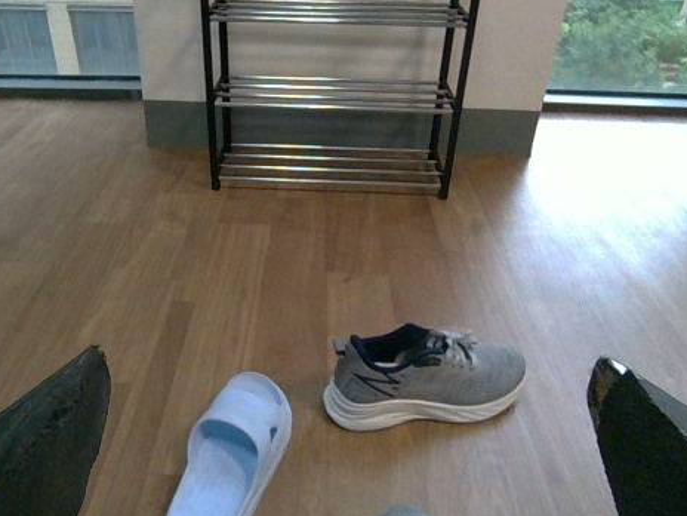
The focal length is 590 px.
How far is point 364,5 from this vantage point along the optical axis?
127.9cm

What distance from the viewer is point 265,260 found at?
1031 mm

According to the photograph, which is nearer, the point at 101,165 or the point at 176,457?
the point at 176,457

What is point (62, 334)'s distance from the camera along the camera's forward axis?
83.6 centimetres

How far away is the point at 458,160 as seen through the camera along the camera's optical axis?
144.6cm

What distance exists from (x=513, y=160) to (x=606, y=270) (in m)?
0.470

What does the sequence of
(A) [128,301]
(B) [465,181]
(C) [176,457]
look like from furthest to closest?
(B) [465,181] > (A) [128,301] > (C) [176,457]

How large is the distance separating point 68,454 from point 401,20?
4.146 ft

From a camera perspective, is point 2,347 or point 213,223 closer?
point 2,347

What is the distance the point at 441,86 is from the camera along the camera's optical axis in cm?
137.9

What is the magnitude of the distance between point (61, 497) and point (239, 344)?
0.773 m

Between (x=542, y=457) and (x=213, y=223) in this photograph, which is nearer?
(x=542, y=457)

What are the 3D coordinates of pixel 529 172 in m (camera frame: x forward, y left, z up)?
(1.394, -0.424, 0.196)

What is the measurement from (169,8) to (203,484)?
1053 millimetres

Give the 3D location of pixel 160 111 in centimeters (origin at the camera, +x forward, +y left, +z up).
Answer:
(140.6, 44.7, 35.7)

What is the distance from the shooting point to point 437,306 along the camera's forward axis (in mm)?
940

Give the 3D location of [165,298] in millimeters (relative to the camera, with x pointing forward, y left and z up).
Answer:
(924, 285, -65)

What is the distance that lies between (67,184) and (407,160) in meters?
0.786

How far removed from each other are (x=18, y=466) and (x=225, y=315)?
2.751ft

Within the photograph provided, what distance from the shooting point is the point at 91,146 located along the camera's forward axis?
4.810ft

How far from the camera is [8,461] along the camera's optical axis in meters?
0.069

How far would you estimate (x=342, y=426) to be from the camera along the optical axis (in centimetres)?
73.5

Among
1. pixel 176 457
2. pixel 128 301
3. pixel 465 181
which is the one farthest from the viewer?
pixel 465 181
